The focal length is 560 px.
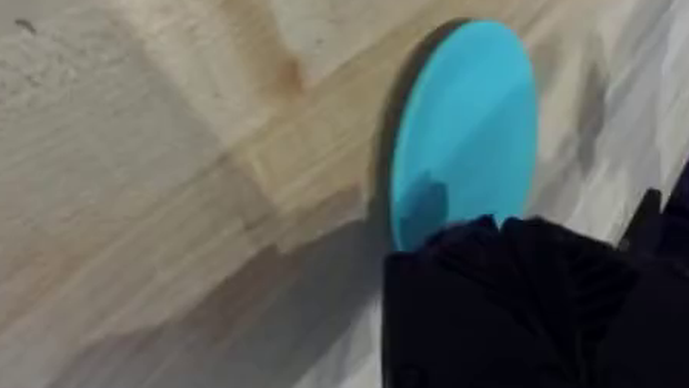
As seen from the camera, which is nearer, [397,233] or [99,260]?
[99,260]

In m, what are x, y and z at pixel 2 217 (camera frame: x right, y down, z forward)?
(-0.065, 0.005, 0.111)

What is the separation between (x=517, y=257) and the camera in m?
0.164

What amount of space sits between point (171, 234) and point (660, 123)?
1.598 feet

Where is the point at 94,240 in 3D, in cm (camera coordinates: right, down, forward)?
(-5.4, 1.0, 12.5)

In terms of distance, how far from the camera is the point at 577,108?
329 millimetres

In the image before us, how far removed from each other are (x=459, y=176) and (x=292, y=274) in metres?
0.090

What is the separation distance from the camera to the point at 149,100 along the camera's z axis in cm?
12.8

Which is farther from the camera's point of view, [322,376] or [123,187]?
[322,376]

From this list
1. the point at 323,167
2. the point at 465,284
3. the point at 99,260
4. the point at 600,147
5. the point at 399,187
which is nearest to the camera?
the point at 99,260

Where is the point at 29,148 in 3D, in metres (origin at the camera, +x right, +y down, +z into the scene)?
(-0.061, -0.009, 0.112)

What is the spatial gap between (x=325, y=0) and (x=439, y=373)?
0.106m

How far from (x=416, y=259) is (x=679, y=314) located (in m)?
0.069

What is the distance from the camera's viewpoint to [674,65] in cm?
49.0

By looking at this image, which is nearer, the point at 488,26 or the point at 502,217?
the point at 488,26

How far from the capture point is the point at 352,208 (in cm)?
18.9

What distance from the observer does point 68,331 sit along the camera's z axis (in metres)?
0.125

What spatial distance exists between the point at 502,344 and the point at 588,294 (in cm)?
3.2

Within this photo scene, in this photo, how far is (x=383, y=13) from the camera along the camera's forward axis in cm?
18.2

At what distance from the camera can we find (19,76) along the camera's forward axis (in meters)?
0.108

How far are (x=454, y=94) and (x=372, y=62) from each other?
0.045 m

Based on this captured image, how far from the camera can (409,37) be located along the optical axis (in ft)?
0.639

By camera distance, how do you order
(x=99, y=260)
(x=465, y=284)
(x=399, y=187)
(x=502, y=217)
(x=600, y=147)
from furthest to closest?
(x=600, y=147)
(x=502, y=217)
(x=399, y=187)
(x=465, y=284)
(x=99, y=260)
